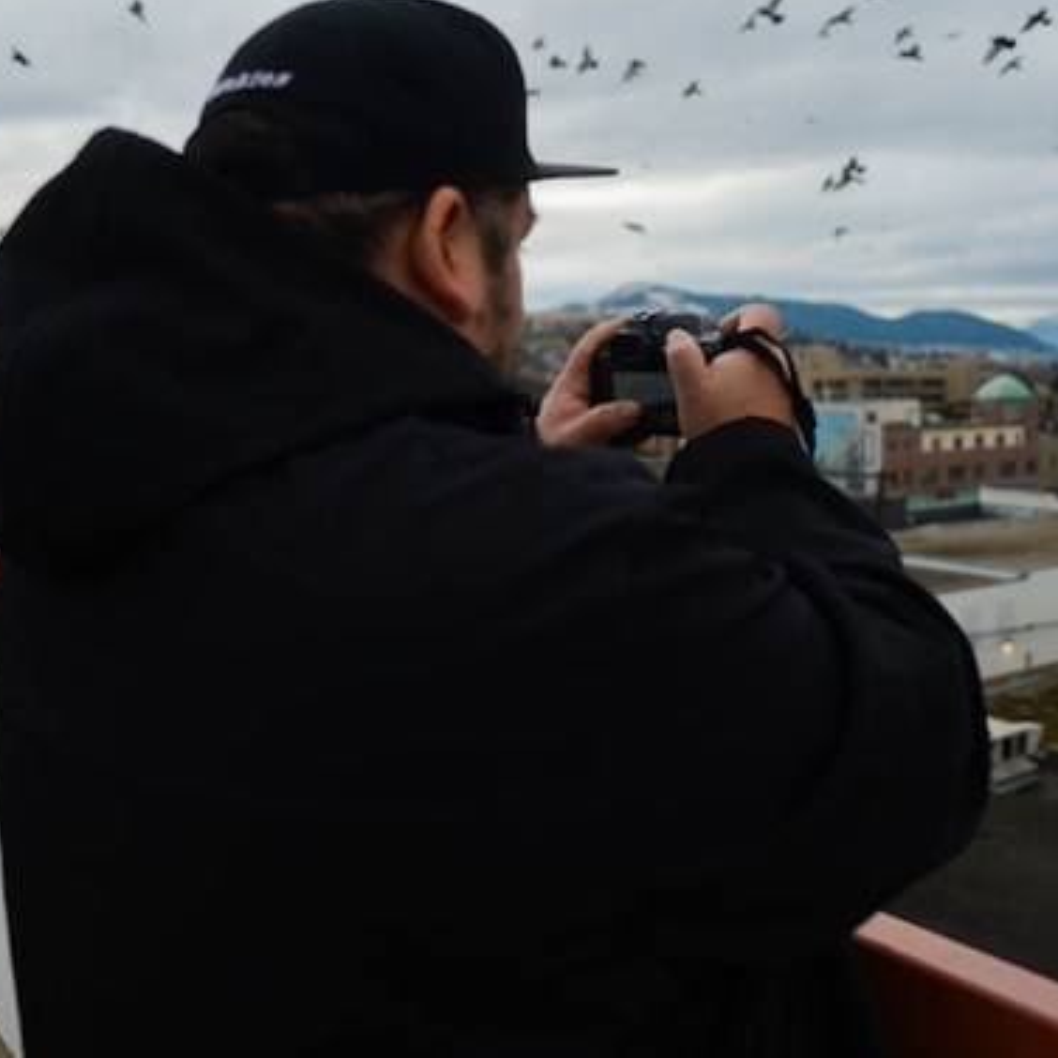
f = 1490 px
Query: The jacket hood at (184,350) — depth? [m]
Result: 0.880
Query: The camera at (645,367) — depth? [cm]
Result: 97.8
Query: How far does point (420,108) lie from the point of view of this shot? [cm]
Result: 90.7
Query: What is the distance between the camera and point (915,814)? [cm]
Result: 87.8
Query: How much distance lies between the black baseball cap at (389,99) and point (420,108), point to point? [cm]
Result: 1.9
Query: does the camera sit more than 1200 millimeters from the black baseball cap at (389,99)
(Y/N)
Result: N
